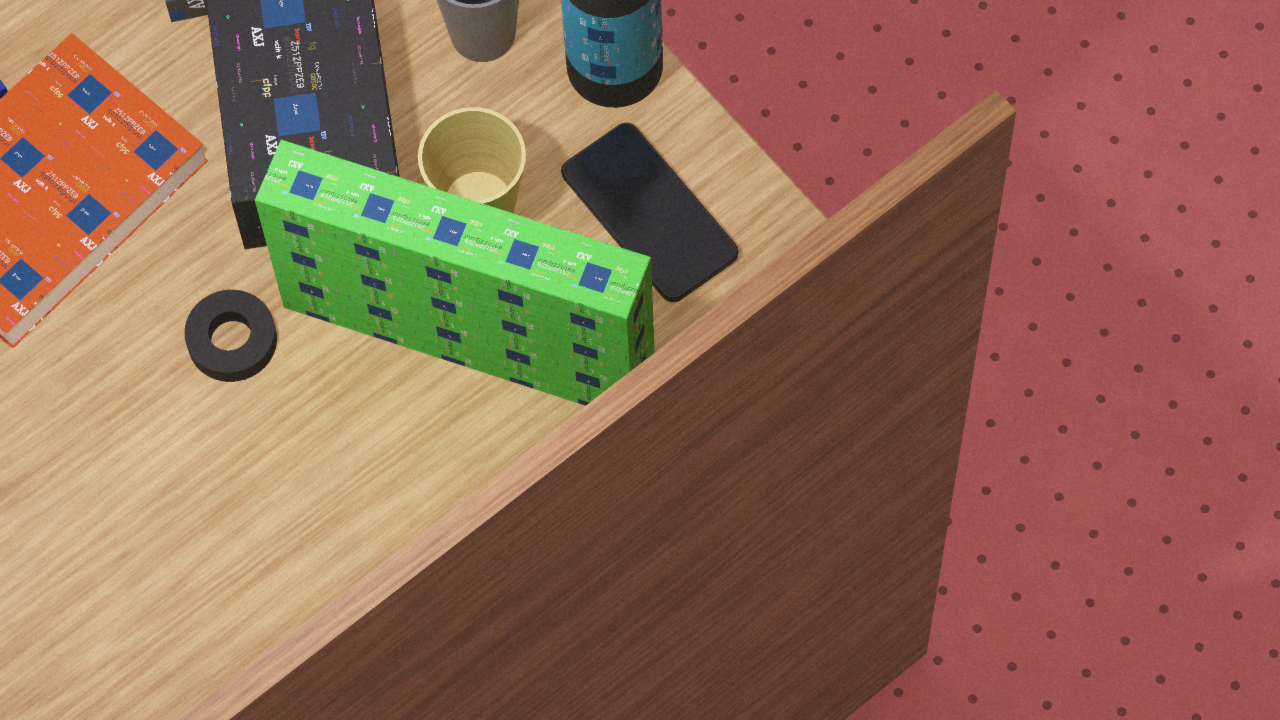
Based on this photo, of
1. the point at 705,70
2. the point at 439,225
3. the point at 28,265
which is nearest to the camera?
the point at 439,225

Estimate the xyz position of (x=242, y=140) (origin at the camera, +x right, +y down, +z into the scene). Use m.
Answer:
(-0.300, -0.165, 2.834)

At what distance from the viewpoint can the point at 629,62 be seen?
2.867 m

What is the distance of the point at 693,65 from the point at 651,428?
4.453 feet

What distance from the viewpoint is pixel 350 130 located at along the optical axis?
111.65 inches

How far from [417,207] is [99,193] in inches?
12.60

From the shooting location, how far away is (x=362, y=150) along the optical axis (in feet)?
9.283

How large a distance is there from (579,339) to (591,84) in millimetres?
272

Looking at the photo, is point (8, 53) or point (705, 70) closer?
point (8, 53)

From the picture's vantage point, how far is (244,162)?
2827 mm

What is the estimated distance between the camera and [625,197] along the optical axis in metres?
2.895

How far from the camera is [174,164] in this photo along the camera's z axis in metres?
2.888

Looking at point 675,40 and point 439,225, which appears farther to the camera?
point 675,40

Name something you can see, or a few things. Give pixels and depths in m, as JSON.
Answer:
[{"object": "cup", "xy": [474, 157], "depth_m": 2.893}]

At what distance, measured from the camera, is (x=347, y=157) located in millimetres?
2827

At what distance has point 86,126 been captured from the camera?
9.522ft

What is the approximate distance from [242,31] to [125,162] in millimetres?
137

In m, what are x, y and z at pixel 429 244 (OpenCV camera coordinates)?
(-0.150, -0.082, 2.676)
